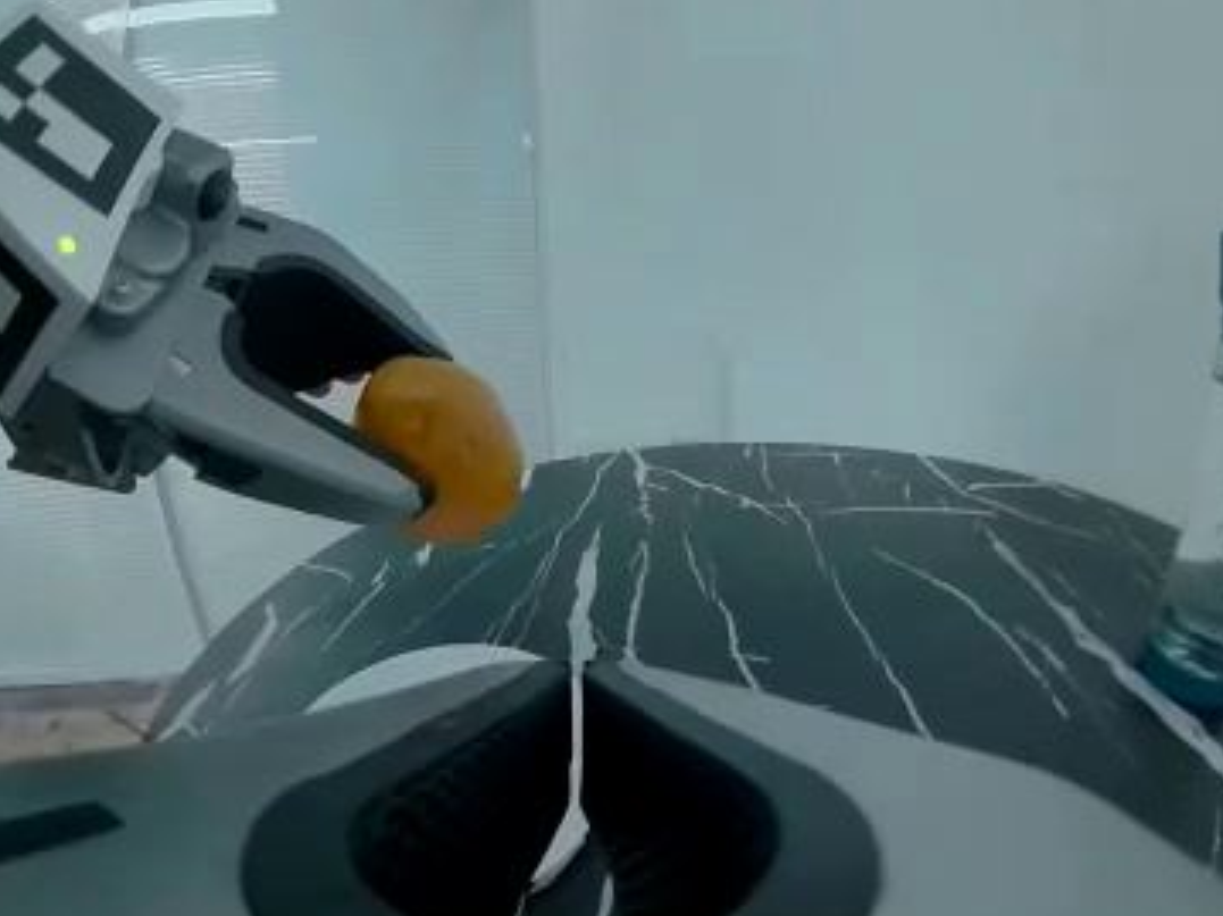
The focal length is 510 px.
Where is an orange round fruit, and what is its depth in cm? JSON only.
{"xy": [444, 454], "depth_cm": 17.6}
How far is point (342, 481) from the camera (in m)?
0.149
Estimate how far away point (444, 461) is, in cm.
17.6
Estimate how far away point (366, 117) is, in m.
1.145
